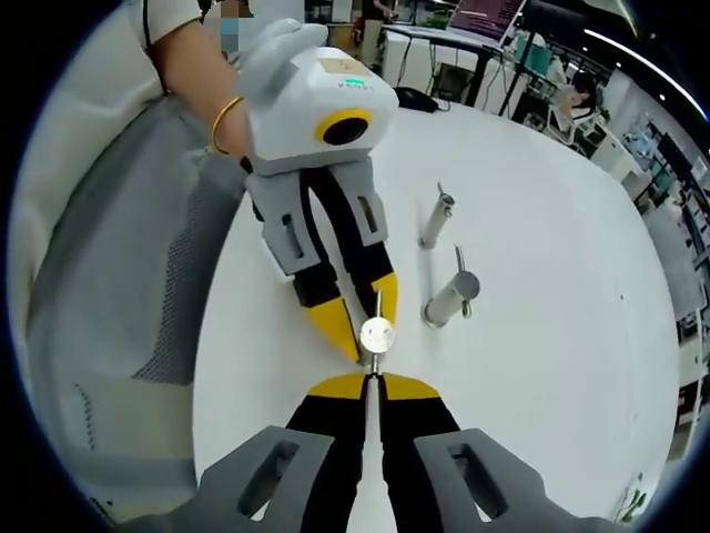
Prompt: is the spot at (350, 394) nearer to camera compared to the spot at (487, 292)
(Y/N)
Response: Y

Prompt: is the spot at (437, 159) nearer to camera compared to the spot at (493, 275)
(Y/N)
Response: N

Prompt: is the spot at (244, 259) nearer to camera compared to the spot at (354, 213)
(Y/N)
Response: N

